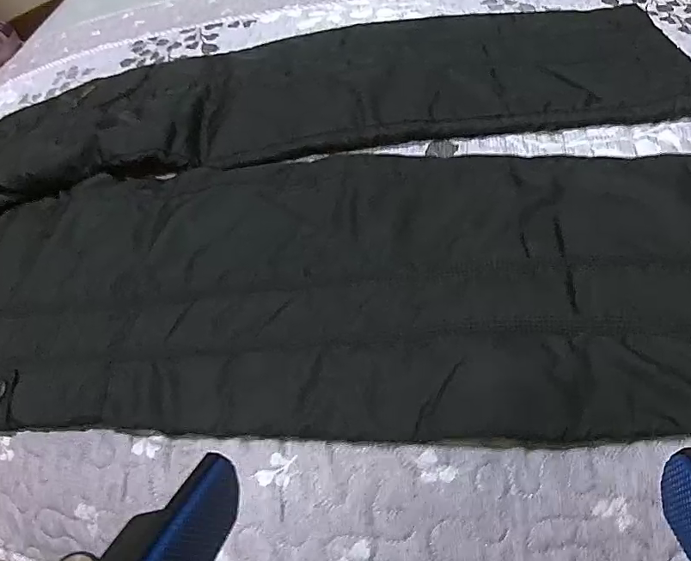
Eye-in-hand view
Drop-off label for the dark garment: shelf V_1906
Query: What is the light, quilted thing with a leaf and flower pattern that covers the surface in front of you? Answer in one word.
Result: Bedspread
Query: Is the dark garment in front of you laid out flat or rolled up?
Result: Laid out flat
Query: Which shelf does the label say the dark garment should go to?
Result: Shelf V_1906
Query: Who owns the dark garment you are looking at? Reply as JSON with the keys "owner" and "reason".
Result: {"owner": null, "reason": "The photo doesn't show who the garment belongs to."}
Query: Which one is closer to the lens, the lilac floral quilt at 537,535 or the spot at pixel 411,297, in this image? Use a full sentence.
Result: From the camera's viewpoint, the closer of the lilac floral quilt at 537,535 and the spot at pixel 411,297 is the lilac floral quilt at 537,535.
